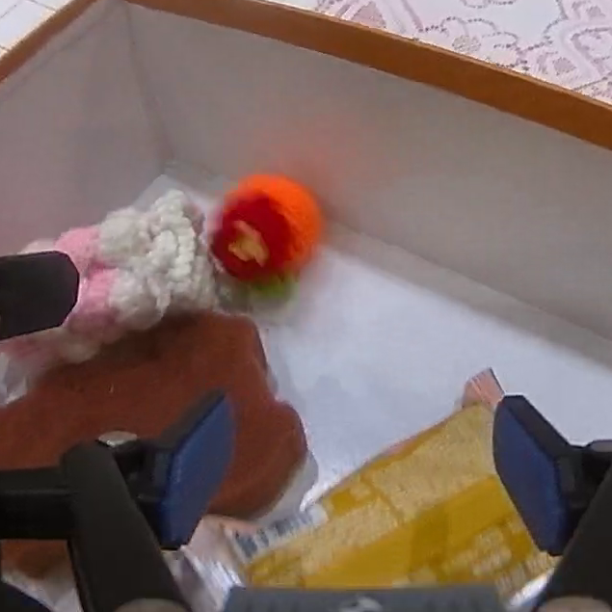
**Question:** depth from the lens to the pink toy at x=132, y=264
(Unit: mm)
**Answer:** 237 millimetres

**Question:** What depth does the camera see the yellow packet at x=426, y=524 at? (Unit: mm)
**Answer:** 203 millimetres

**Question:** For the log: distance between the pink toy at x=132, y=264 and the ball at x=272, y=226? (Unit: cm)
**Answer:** 6.0 centimetres

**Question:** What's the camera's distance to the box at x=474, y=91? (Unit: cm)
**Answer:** 22.0 centimetres

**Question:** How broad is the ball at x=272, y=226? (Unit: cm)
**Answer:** 4.4 centimetres

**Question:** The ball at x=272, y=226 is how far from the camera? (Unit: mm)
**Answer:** 276 millimetres

